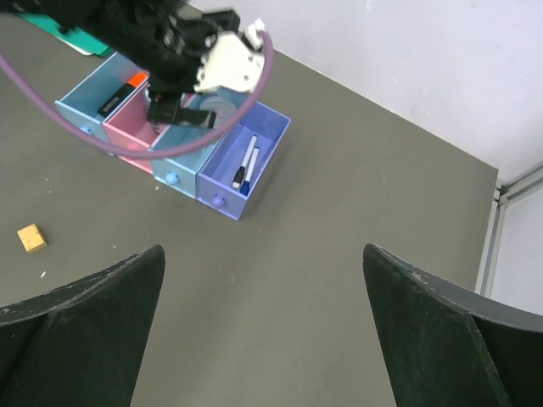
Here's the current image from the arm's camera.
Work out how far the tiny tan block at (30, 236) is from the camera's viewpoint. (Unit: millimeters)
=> Around 432 millimeters.
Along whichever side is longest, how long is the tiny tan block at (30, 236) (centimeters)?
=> Around 3.6 centimeters.
